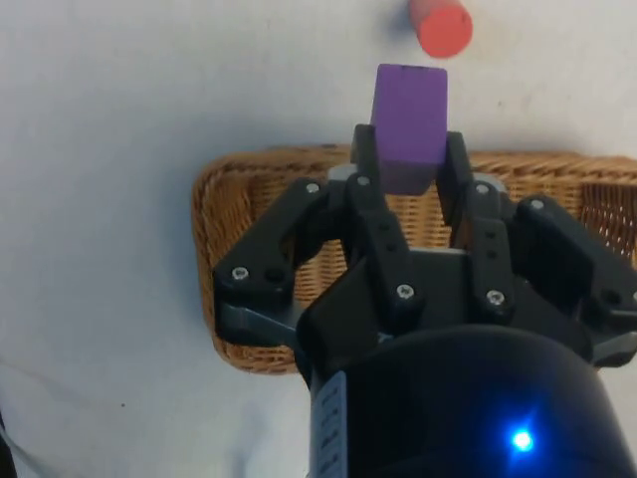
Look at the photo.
The spot at (504, 304) lies at a distance from the purple block seen at (408, 123) of about 10.2 cm.
The photo places the purple block seen at (408, 123) at a depth of 22.1 cm.
The spot at (504, 304) is at a depth of 13.8 cm.
